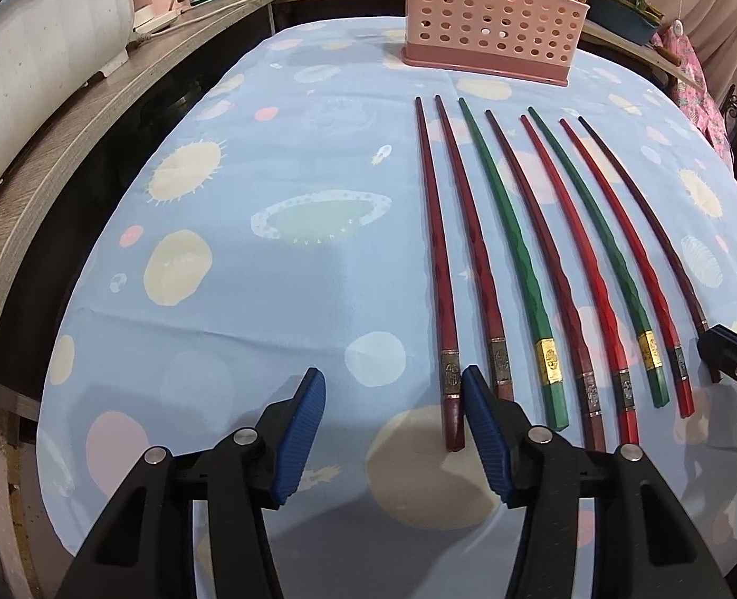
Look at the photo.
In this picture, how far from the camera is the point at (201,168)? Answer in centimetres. About 20 cm from the camera.
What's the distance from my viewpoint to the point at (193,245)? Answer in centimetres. Its depth is about 16 cm.
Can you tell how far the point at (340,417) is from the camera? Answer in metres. Looks like 0.12 m.
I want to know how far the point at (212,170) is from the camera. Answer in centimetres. It's about 19 cm away.
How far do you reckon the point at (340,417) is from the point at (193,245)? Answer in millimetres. They're about 124 mm apart.
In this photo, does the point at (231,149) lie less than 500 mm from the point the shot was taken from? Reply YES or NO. YES
